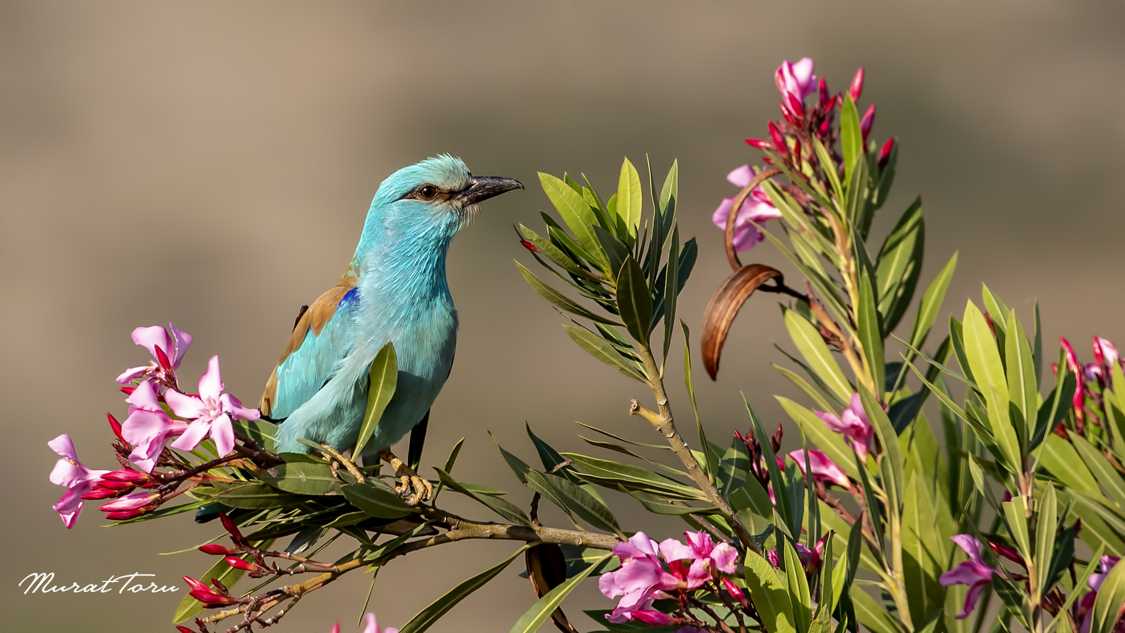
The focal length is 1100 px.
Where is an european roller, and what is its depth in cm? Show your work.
Location: (380, 315)
Opposite edges: (306, 449), (454, 159)
Size in pixels = √((454 − 306)² + (449 − 159)²) = 326 px
Real size ≈ 15.5 cm
Depth = focal length × real size ÷ size in pixels = 1100 × 15.5 ÷ 326 = 52.3 cm
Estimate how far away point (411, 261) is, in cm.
55.5
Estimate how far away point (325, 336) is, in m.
0.513
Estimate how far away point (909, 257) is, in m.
0.352
